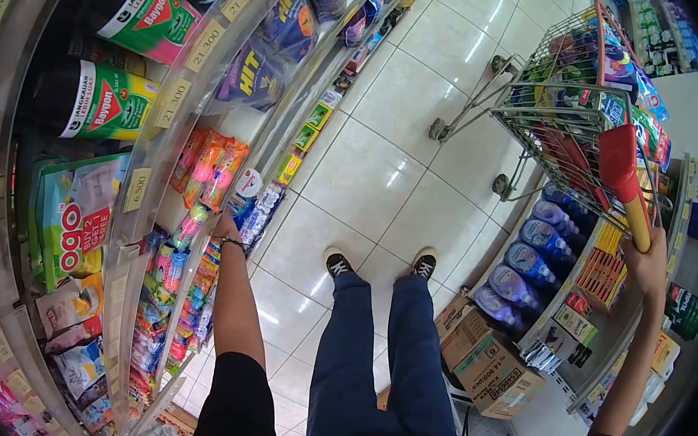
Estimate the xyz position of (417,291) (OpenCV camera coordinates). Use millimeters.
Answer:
(296, 319, 1071)

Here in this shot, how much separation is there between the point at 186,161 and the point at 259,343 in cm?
36.2

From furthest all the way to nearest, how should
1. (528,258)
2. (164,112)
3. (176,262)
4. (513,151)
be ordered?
(513,151) > (528,258) > (176,262) > (164,112)

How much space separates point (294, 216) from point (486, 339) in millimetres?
999

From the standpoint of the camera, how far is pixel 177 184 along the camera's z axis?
0.435m

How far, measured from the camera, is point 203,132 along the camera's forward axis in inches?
16.83

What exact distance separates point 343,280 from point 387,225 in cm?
32.0

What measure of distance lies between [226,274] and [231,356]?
18.6cm

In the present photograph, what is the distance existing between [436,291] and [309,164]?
0.871 m

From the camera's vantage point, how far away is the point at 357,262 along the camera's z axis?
118.2cm

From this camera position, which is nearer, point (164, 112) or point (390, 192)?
point (164, 112)

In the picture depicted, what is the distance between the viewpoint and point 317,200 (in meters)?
1.143

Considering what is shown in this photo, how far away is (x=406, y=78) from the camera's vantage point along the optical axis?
1.013 m

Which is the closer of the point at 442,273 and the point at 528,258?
the point at 528,258

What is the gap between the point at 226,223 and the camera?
0.594 m

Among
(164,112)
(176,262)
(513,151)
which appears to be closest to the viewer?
(164,112)

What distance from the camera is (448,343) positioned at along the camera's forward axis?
3.508 ft

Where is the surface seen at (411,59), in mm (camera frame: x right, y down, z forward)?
(294, -712, 994)

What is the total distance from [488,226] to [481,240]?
0.077m

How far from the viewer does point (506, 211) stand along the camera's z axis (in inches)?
46.50

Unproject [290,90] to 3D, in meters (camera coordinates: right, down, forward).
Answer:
(-0.108, -0.239, 0.436)

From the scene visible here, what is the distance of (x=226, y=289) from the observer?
0.415m

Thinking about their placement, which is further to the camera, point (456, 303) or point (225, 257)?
point (456, 303)
